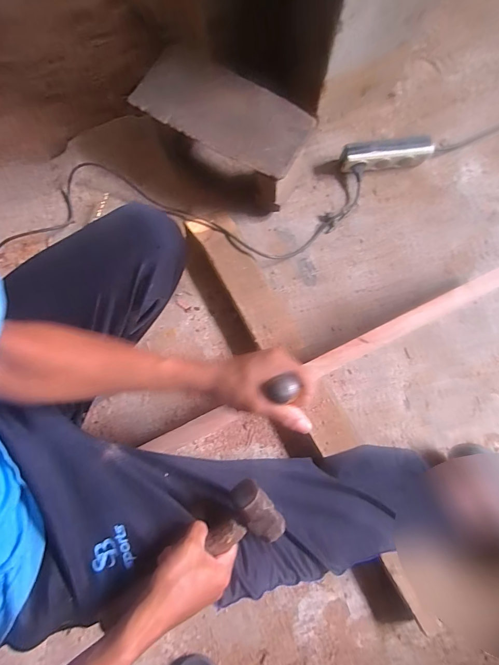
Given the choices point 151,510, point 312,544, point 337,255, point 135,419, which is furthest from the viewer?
point 337,255

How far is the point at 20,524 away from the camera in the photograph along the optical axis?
16.11 inches

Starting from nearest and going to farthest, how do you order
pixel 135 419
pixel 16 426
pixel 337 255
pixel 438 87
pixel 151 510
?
pixel 16 426 < pixel 151 510 < pixel 135 419 < pixel 337 255 < pixel 438 87

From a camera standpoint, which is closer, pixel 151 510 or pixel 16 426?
pixel 16 426

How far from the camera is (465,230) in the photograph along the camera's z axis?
2.561 feet

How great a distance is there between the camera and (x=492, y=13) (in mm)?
898

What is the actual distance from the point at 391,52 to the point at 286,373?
0.75 meters

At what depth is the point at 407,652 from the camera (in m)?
0.61

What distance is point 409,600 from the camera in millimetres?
583

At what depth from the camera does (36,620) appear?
0.40 m

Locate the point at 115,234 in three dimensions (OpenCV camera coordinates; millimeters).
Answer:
(-149, -109, 391)

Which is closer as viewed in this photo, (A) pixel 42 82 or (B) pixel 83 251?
(B) pixel 83 251

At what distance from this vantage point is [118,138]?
0.82 metres

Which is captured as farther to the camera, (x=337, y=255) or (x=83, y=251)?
(x=337, y=255)

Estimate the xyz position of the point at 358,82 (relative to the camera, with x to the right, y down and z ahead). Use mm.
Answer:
(237, -543, 761)

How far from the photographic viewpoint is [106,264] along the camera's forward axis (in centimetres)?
38.6

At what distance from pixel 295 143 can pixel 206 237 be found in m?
0.25

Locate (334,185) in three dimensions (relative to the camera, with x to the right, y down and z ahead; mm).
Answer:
(194, -334, 799)

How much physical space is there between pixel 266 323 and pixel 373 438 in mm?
304

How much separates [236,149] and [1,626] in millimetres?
767

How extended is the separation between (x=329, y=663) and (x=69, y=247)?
785 mm

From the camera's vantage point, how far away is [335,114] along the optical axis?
2.683ft

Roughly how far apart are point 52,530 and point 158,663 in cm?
40.1
